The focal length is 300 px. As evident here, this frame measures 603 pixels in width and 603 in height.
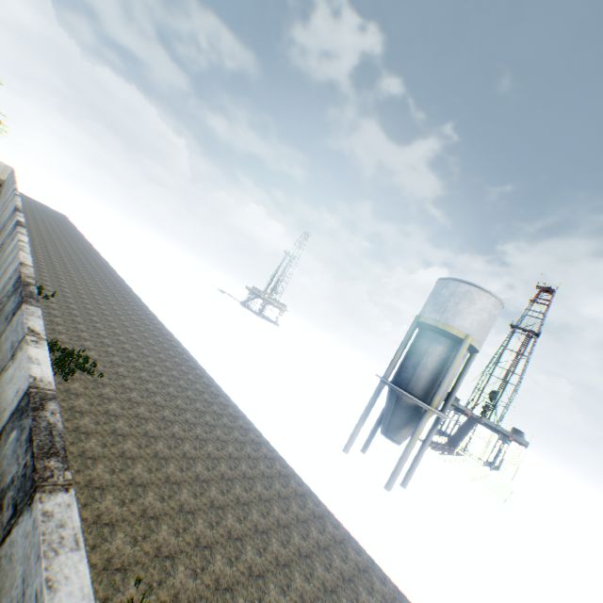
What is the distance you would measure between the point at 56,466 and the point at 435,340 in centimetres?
1885

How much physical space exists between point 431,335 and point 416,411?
4.56m

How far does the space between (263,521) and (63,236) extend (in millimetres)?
44007

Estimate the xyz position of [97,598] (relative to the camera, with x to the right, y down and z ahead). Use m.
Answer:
(-3.36, 4.90, 4.97)

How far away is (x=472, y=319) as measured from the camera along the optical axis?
1752cm

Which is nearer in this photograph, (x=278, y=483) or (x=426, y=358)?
(x=278, y=483)

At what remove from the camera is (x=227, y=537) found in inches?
299

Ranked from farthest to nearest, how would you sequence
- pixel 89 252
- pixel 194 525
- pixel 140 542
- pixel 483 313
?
pixel 89 252 → pixel 483 313 → pixel 194 525 → pixel 140 542

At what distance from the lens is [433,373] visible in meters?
17.8

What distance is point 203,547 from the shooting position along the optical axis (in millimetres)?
6957

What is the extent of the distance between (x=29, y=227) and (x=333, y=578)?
4037cm

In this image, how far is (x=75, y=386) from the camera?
1006 centimetres

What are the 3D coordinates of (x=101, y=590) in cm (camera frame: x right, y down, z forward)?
(-339, 489, 511)

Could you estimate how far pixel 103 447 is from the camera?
8188mm

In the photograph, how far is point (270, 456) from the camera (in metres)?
12.9

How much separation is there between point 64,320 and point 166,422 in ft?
26.6

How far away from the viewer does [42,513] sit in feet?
6.08

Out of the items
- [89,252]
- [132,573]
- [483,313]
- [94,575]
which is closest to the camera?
[94,575]

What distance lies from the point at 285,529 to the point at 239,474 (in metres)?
2.31

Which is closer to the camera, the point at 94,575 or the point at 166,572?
the point at 94,575

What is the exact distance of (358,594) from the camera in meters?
8.19

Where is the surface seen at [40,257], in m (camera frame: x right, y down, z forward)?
(-19.66, -3.29, 22.67)

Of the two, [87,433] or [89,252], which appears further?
[89,252]
